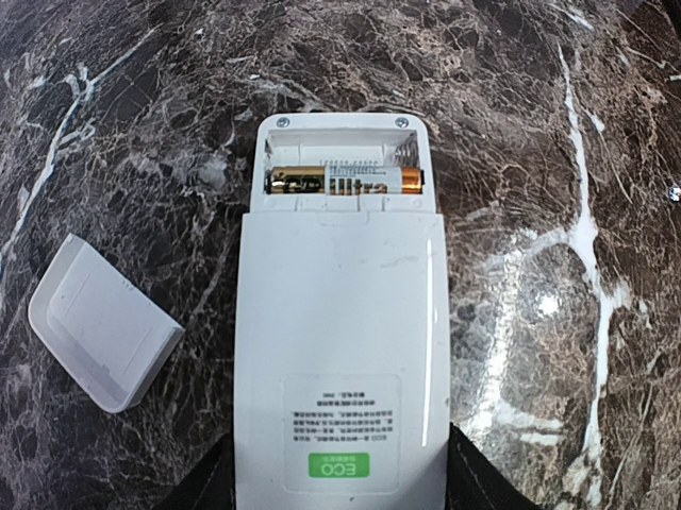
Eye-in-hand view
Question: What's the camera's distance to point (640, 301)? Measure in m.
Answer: 0.102 metres

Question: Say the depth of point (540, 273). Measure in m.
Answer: 0.107 metres

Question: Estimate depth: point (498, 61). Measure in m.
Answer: 0.129 metres

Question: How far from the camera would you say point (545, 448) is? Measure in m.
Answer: 0.093 metres

